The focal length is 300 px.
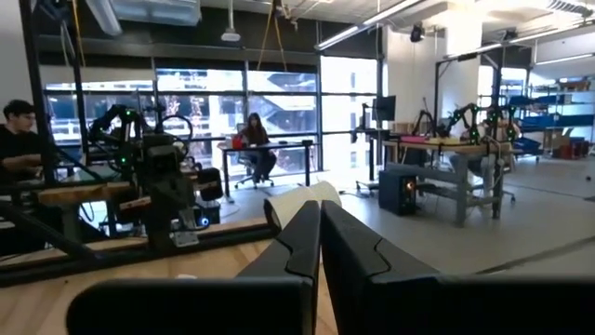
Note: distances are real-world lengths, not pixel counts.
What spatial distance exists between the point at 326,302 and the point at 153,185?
35.8 centimetres

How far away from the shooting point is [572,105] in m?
4.63

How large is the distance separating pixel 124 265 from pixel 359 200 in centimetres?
357.8

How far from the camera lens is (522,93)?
15.216 feet

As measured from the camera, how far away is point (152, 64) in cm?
403.9

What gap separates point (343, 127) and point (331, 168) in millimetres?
728

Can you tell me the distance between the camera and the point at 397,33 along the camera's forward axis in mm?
4808

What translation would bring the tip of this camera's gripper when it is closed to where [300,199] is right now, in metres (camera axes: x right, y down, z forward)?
(0.000, 0.055, 0.536)

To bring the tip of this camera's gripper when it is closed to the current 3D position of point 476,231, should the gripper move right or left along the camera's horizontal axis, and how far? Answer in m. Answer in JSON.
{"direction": "right", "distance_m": 1.705}

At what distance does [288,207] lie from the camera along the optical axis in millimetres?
634

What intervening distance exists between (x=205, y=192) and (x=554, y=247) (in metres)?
3.05

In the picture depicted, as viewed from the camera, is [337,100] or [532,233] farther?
[337,100]

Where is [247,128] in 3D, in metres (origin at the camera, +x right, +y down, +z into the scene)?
(-0.679, -0.506, 4.298)

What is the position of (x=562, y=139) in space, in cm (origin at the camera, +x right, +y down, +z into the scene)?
(424.0, -40.6, 478.2)

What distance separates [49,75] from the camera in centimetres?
324.1

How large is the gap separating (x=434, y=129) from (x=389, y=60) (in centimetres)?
174.6

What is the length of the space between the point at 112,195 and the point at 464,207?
3.03m

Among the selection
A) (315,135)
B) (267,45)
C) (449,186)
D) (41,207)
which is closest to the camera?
(41,207)

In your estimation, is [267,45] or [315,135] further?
[315,135]

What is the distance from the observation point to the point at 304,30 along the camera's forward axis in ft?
15.50

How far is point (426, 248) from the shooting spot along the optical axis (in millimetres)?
2515

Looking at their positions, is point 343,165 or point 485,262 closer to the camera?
point 485,262

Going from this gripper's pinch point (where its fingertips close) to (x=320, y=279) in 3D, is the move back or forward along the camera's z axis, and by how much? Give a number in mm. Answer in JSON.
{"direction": "forward", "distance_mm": 478}

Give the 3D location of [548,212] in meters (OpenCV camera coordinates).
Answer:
(2.784, 0.526, 3.311)

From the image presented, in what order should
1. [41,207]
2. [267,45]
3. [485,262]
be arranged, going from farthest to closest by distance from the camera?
1. [267,45]
2. [485,262]
3. [41,207]

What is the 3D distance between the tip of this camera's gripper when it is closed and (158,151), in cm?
52.1

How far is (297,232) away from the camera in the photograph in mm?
79
